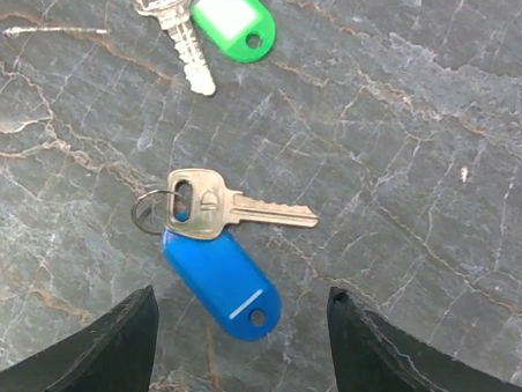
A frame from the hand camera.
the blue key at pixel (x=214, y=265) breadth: 2.1 cm
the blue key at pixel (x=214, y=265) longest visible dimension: 4.0 cm
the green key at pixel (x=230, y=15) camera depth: 17.6 cm
